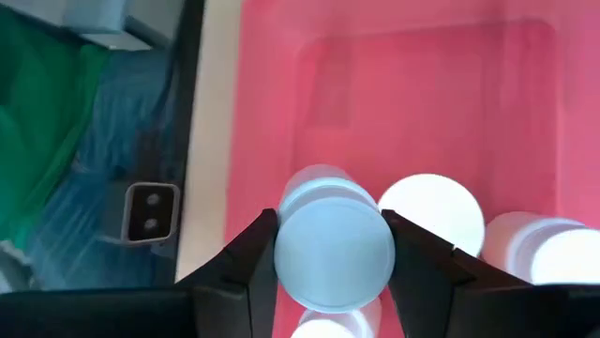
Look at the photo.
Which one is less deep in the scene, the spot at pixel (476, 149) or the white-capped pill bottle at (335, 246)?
white-capped pill bottle at (335, 246)
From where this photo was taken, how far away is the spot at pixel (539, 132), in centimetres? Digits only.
17.8
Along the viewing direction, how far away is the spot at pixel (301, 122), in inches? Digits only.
8.9
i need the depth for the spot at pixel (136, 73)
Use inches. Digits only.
11.5
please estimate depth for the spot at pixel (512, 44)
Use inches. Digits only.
7.3
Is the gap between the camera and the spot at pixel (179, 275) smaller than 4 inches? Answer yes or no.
No.
